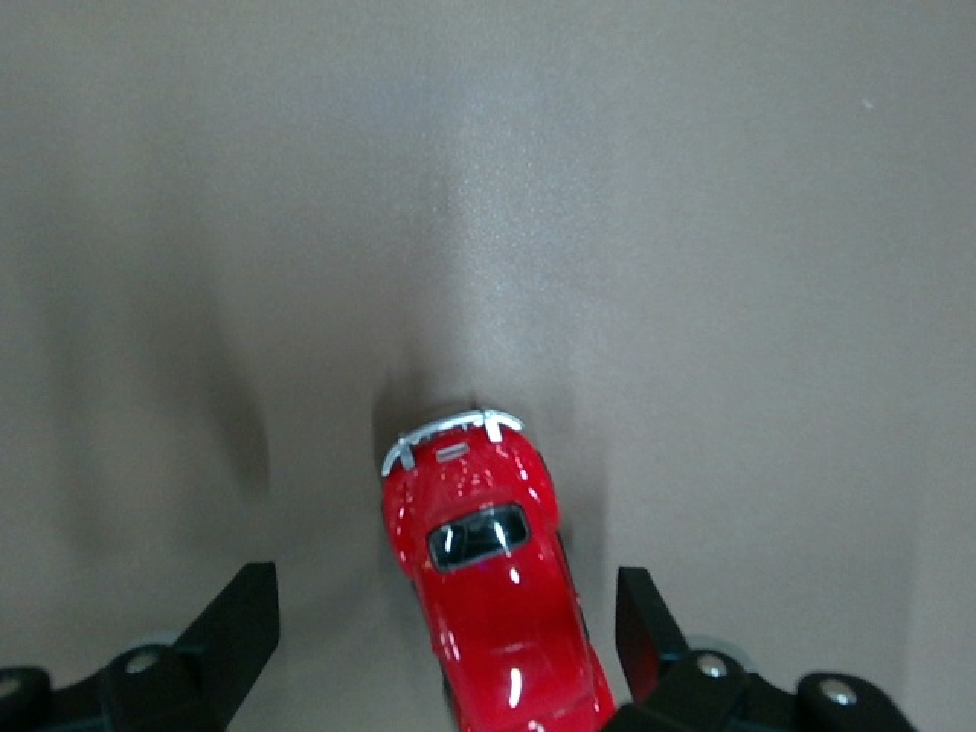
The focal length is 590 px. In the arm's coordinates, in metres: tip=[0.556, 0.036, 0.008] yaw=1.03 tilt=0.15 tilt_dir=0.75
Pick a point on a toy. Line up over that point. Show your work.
Toy: at (496, 597)
Going straight down, the gripper lands at: (452, 583)
Error right in the image ≈ 0.008 m
Error up in the image ≈ 0.008 m, ignoring height (the point only appears below the landing spot because of the viewpoint)
Image right, in the arm's axes = (cos(yaw), sin(yaw)) = (cos(1.03), sin(1.03)) = (0.515, 0.857)
Image up, in the arm's axes = (-sin(yaw), cos(yaw)) = (-0.857, 0.515)
Move = error right × image right + error up × image up = 0.008 × (0.515, 0.857) + 0.008 × (-0.857, 0.515) = (-0.003, 0.011) m
Target = tip + move = (0.556, 0.036) + (-0.003, 0.011) = (0.553, 0.047) m
Length of the move = √((-0.003)² + 0.011²) = 0.011 m
Lined up to begin with (within 0.02 m)? 0.011 < 0.02, so yes
